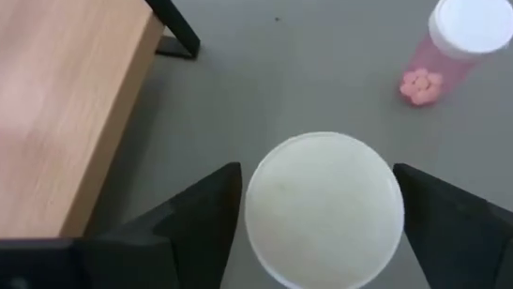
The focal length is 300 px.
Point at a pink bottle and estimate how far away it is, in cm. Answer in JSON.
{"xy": [472, 25], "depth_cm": 10.4}
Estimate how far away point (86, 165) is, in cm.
11.8
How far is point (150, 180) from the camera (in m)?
0.17
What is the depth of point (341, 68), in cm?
17.6
